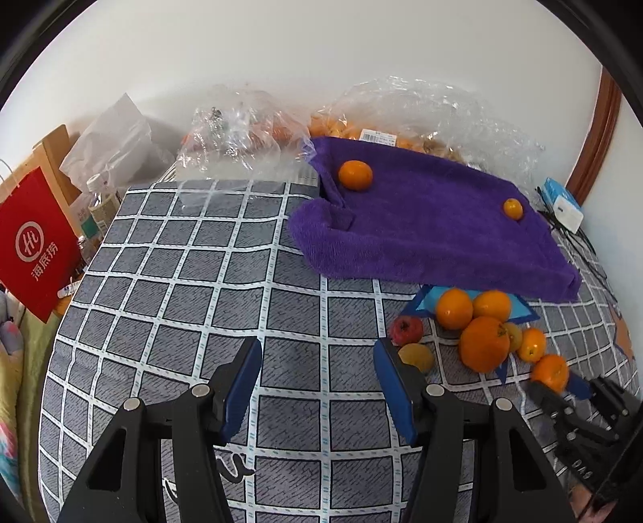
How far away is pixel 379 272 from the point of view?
0.626 ft

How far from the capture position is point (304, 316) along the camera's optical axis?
17.4cm

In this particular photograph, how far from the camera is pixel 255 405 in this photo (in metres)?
0.132

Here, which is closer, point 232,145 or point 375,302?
point 375,302

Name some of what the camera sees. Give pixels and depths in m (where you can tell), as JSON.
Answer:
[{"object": "towel", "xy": [422, 225], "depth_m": 0.242}, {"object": "red paper bag", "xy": [34, 241]}]

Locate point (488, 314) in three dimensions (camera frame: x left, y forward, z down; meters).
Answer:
(-0.137, 0.164, 0.028)

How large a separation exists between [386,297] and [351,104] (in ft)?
1.101

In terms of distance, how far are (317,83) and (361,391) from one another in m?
0.483

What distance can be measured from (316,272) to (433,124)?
0.377 meters

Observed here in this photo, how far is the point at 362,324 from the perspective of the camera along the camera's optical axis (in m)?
0.175

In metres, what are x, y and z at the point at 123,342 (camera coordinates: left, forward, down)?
(0.147, 0.140, 0.048)

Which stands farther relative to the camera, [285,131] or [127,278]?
[285,131]

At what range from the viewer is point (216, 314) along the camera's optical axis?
0.169m

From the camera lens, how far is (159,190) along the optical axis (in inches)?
9.32

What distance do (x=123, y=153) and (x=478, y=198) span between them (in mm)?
604

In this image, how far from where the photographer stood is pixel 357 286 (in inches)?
7.66

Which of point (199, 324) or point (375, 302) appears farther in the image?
point (375, 302)

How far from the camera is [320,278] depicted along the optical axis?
19.9 cm
